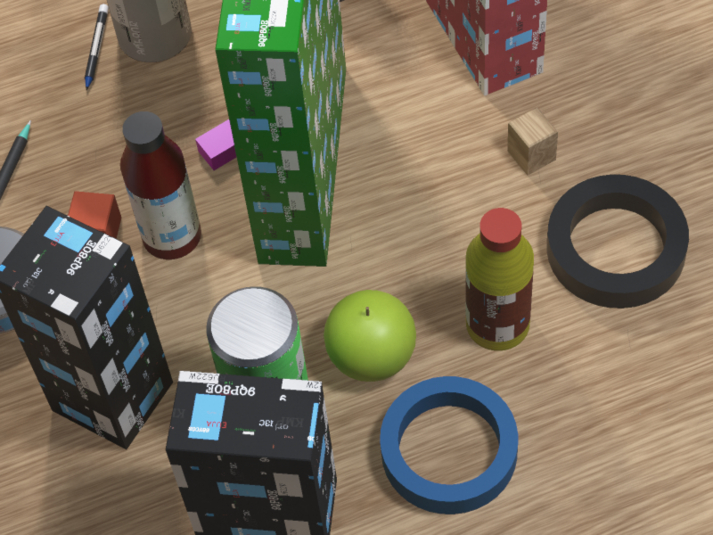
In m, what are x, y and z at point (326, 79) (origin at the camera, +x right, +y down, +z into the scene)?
(-0.023, -0.146, 1.349)

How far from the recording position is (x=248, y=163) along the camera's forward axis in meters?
1.282

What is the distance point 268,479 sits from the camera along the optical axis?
3.838 feet

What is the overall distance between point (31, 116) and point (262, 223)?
10.65 inches

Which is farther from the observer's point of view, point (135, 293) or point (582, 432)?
point (582, 432)

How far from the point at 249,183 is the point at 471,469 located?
273 mm

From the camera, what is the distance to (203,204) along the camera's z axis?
4.724 feet

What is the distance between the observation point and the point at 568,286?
1.374 m

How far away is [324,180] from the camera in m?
1.364

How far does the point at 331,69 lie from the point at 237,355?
0.917 feet

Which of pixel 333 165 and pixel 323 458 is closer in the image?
pixel 323 458

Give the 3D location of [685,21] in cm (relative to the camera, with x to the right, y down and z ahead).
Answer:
(28.7, -21.4, 151.0)

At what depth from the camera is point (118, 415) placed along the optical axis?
1.285 metres

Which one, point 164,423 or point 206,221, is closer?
point 164,423

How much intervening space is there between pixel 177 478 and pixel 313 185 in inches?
9.91

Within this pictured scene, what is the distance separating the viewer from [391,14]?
1.533 m

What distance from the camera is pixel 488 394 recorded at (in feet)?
4.291

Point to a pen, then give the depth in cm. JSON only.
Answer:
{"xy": [95, 45], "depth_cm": 152.3}
